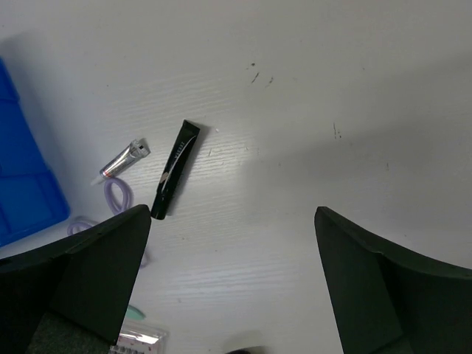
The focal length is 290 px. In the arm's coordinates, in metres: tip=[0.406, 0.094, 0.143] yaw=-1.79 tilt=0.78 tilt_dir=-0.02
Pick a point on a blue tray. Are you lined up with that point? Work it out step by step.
Blue tray: pixel (33, 204)
Going straight down, the gripper lands at: (264, 181)
Error right in the picture: about -0.217 m
Error up in the picture: about -0.024 m
Picture right, in the arm's axes = (cos(yaw), sin(yaw)) = (cos(-1.79), sin(-1.79)) = (-0.217, -0.976)
Picture up, in the arm's axes = (-sin(yaw), cos(yaw)) = (0.976, -0.217)
Move = error right * picture right + error up * picture up = -0.217 * (-0.217, -0.976) + (-0.024) * (0.976, -0.217) = (0.024, 0.217) m
Goal = tip + move = (0.406, 0.094) + (0.024, 0.217) = (0.430, 0.311) m
Length of the move = sqrt(0.024^2 + 0.217^2) = 0.218 m
Lined up (within 0.02 m)? 0.218 >= 0.02, so no
